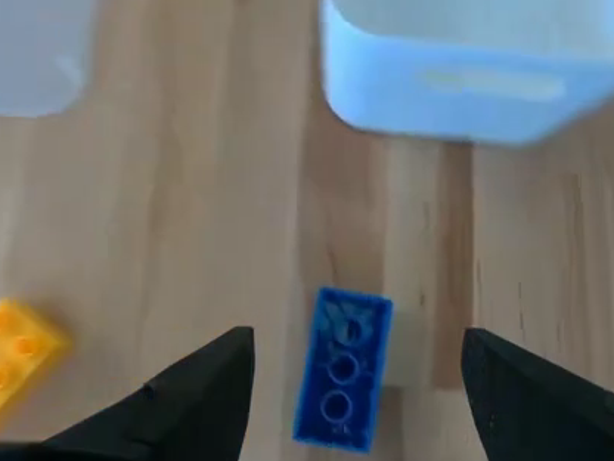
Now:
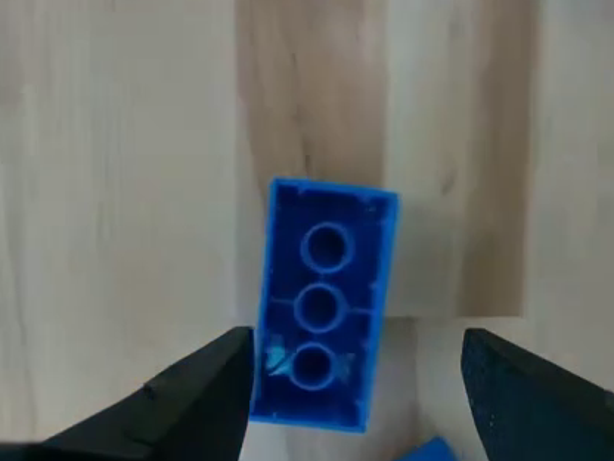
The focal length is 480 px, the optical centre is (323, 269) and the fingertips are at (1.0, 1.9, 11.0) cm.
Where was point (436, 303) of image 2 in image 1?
[415, 377]
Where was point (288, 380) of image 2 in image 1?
[320, 415]
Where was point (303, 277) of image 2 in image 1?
[334, 349]
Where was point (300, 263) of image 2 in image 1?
[333, 340]
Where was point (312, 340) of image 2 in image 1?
[337, 389]
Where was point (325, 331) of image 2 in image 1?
[346, 383]
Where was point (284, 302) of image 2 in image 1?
[321, 365]
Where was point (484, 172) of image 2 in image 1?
[445, 293]
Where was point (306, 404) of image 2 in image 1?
[331, 433]
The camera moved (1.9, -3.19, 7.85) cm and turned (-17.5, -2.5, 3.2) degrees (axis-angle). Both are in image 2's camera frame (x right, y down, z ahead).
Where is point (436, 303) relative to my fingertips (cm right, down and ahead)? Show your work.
Match in image 1: (415, 377)
Lens distortion: small
With the camera's turn undone = (415, 377) rotated by (17.5, 2.5, -3.2) degrees = (437, 223)
Shift in y = 223 - 303 = -80 px
Pixels from centre = 223 - 269 = -46 px
Depth = (focal length * move down - pixels from centre * move ahead) / shift = (480 * (-3.19) - (-46) * 7.85) / (-80) = (-1531.2 - (-361.1)) / (-80) = -1170.1 / (-80) = 14.6 cm
Right of the camera = (x - centre x) * depth / focal length = (436 - 323) * 14.6 / 480 = 3.4 cm
Down from the camera = (y - centre y) * depth / focal length = (303 - 269) * 14.6 / 480 = 1.0 cm
From the fingertips = (right, down, depth) - fingertips = (3.4, 1.0, 14.6) - (1.0, 1.9, 11.0) = (2.4, -0.9, 3.6) cm
Is that point where the fingertips would close? no
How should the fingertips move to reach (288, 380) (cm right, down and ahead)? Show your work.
Match in image 1: (320, 415)
Lens distortion: small
With the camera's turn undone = (320, 415) rotated by (17.5, 2.5, -3.2) degrees = (345, 264)
Shift in y = 264 - 380 = -116 px
Pixels from centre = 264 - 269 = -5 px
Depth = (focal length * move down - pixels from centre * move ahead) / shift = (480 * (-3.19) - (-5) * 7.85) / (-116) = (-1531.2 - (-39.25)) / (-116) = -1491.95 / (-116) = 12.9 cm
Right of the camera = (x - centre x) * depth / focal length = (288 - 323) * 12.9 / 480 = -0.9 cm
Down from the camera = (y - centre y) * depth / focal length = (380 - 269) * 12.9 / 480 = 3.0 cm
From the fingertips = (right, down, depth) - fingertips = (-0.9, 3.0, 12.9) - (1.0, 1.9, 11.0) = (-1.9, 1.1, 1.9) cm
Is that point where the fingertips would close? maybe
